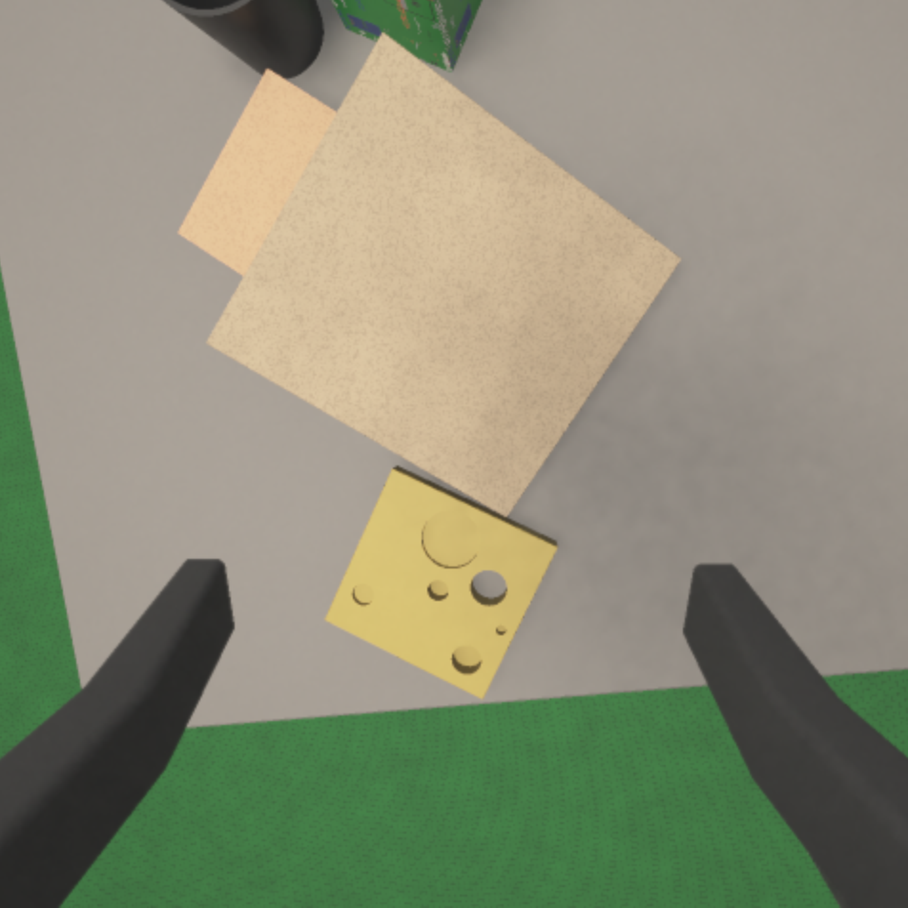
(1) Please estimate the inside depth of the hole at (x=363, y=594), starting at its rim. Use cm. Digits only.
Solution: 0.5
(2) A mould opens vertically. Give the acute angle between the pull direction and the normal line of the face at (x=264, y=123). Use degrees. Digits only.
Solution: 0
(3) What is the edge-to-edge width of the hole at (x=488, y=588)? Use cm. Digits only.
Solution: 2.3
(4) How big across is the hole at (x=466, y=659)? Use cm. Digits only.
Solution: 1.9
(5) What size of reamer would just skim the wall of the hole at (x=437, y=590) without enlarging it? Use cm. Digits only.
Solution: 1.3
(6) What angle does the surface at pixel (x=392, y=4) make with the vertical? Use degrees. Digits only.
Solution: 0
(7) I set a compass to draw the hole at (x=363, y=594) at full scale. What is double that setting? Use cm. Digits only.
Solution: 1.4
